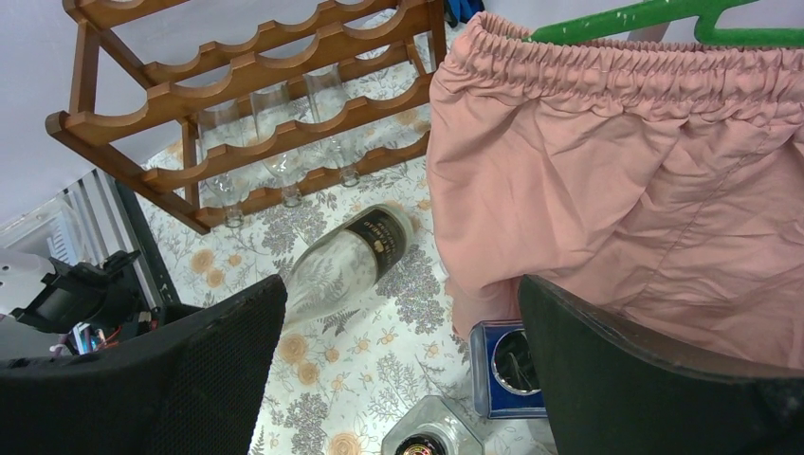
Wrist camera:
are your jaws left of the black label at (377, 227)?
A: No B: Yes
A
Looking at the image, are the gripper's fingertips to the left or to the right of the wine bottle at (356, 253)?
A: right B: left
A
